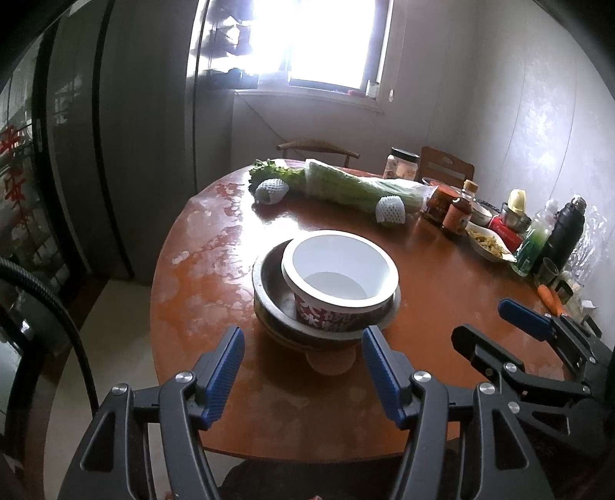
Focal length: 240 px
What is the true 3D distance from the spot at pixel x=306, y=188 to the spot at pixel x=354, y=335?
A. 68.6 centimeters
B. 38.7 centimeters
B
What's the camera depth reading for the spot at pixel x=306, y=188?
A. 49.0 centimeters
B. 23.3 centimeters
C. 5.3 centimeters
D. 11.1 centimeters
A
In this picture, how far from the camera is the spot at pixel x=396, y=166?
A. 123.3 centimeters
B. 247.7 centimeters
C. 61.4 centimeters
C
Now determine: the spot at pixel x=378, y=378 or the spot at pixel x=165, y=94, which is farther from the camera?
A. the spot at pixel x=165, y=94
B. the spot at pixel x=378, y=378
A
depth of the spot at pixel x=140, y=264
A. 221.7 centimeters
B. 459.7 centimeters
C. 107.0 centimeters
C
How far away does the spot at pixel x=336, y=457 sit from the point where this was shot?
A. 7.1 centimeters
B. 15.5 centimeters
B
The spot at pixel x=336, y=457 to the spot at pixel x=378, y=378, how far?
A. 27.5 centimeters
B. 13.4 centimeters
B
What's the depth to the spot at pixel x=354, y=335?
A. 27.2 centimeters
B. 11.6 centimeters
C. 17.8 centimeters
C
